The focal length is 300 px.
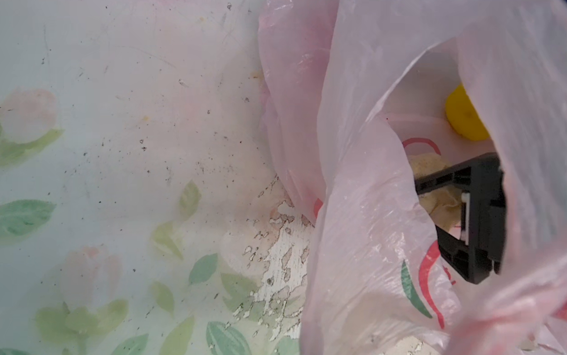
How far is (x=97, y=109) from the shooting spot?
0.277 metres

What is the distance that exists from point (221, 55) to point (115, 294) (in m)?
0.220

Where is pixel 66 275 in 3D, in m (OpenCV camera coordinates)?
(-0.155, 0.066, 0.230)

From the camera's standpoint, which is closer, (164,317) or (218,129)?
(164,317)

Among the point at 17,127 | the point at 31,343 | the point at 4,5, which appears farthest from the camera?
the point at 4,5

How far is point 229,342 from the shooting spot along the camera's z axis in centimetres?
22.8

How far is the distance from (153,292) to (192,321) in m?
0.035

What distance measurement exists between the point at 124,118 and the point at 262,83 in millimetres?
127

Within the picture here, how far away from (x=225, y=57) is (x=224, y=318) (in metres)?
0.228

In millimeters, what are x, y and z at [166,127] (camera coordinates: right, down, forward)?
(-102, -40, 281)

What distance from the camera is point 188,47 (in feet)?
1.033

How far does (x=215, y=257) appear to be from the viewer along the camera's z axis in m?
0.248

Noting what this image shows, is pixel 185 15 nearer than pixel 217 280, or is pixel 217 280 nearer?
pixel 217 280

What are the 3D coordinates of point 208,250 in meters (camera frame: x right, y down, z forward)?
(-0.059, 0.056, 0.249)

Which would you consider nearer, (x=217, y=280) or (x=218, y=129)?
(x=217, y=280)

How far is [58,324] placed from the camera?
21.8cm

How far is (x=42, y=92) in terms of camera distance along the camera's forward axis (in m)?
0.275

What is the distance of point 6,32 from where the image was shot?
0.290 meters

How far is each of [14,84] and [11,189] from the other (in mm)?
86

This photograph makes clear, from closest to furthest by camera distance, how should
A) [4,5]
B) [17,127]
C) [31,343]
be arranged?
1. [31,343]
2. [17,127]
3. [4,5]

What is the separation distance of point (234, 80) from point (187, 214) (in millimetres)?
131

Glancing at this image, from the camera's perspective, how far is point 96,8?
31.3 cm

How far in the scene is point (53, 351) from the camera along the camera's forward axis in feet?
0.696
